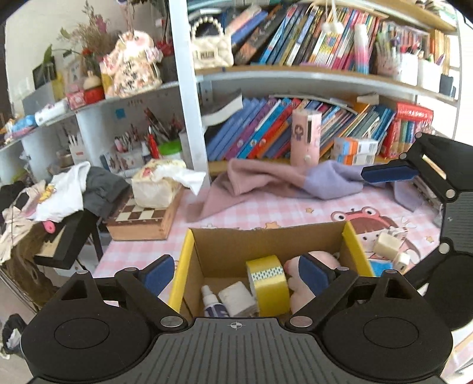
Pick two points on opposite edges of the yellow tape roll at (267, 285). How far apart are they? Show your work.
Real size ~ 4.8 cm
Opposite edges: (251, 291), (287, 282)
Apparent size = sqrt((287 - 251)**2 + (291 - 282)**2) = 37 px
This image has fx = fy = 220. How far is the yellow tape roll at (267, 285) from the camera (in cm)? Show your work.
Depth = focal length * real size / apparent size = 220 * 4.8 / 37 = 28.5 cm
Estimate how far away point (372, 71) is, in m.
0.51
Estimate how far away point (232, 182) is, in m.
0.52
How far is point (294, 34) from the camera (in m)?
0.47
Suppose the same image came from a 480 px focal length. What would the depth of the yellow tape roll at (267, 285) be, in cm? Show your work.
Depth = focal length * real size / apparent size = 480 * 4.8 / 37 = 62.3 cm
